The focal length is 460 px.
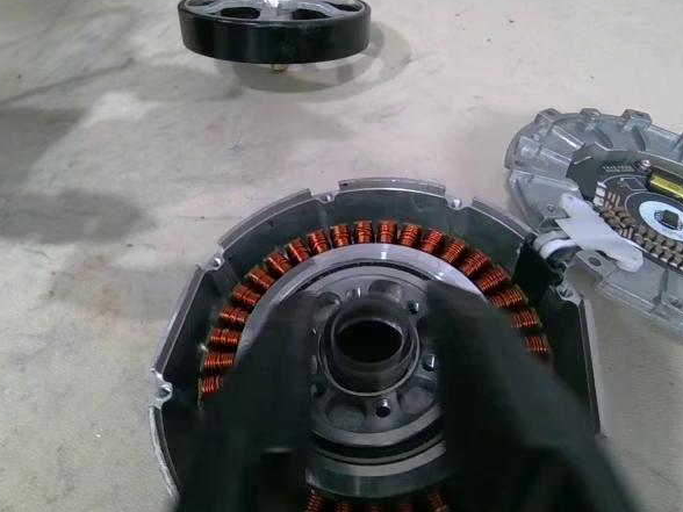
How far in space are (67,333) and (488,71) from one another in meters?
0.196

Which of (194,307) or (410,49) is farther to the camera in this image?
(410,49)

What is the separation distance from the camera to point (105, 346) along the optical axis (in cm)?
12.7

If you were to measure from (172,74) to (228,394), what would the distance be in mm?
199

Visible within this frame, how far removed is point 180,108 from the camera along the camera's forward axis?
202mm

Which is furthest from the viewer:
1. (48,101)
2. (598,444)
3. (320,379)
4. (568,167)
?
(48,101)

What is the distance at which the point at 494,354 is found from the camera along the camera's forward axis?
68mm

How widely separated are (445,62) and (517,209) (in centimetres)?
9.7

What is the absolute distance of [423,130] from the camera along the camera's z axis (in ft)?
0.610

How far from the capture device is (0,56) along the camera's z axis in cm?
24.5

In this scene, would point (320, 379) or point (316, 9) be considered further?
point (316, 9)

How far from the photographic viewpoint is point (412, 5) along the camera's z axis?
25.5cm

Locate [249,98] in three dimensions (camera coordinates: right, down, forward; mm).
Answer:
(-42, -71, 206)

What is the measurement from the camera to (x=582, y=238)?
113 mm

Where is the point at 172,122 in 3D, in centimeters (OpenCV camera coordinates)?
(-7.3, -5.8, 19.7)

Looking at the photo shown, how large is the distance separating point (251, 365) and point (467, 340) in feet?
0.111

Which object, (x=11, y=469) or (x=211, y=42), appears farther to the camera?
(x=211, y=42)

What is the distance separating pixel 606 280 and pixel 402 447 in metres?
0.063

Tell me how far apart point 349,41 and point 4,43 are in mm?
206

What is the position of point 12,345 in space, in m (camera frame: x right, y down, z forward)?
(-0.096, 0.026, 0.129)

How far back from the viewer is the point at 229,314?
105 millimetres

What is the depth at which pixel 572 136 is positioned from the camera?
14.9 centimetres

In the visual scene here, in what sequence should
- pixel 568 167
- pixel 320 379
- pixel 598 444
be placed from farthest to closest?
pixel 568 167 > pixel 320 379 > pixel 598 444
